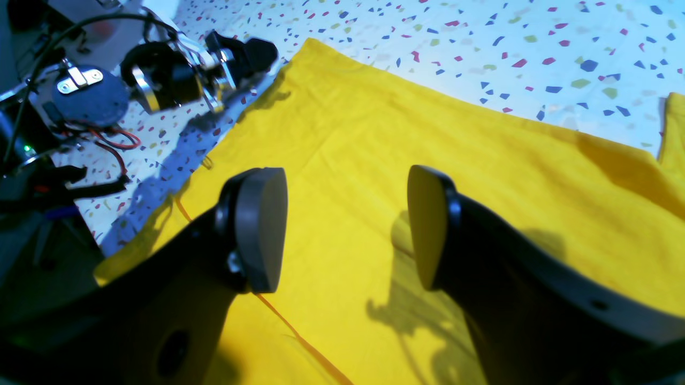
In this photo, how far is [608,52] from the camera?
0.909 feet

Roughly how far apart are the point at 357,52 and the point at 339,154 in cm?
15.3

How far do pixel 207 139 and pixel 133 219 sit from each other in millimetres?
143

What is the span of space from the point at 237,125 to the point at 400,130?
219 mm

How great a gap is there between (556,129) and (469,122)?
0.243 feet

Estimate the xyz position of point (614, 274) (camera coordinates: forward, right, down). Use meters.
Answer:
(0.212, 0.198, 0.060)

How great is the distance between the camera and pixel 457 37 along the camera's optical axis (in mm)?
336

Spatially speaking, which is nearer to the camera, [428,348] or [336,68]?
[428,348]

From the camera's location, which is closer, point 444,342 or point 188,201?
point 444,342

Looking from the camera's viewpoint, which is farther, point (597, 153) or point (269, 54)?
point (269, 54)

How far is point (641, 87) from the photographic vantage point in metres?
0.26

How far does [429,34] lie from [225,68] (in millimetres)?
247

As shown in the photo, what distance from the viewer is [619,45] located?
10.88 inches

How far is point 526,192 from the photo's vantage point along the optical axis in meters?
0.25

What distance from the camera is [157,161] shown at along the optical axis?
1.377 feet

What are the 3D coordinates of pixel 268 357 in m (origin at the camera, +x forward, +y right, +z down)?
(0.256, -0.066, 0.145)

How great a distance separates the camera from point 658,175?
221 mm

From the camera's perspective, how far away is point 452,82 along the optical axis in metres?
0.32

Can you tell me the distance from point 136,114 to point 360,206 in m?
0.44

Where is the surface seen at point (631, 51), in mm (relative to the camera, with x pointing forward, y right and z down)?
(271, 270, -133)

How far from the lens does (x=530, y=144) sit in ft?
0.87
